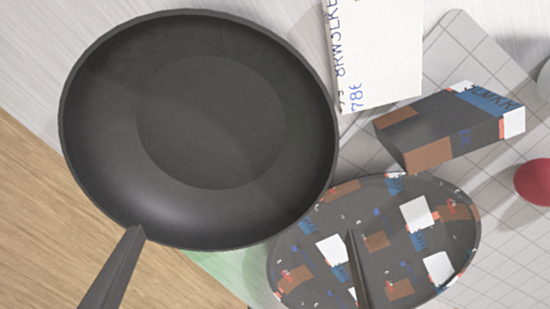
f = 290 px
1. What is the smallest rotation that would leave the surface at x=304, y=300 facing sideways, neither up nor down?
63°.
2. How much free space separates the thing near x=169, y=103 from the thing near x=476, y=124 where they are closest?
3.5 cm.
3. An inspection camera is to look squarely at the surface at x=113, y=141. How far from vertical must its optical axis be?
38°.
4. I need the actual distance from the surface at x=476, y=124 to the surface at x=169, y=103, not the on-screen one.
19.1 cm.
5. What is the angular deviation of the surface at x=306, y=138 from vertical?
52°.
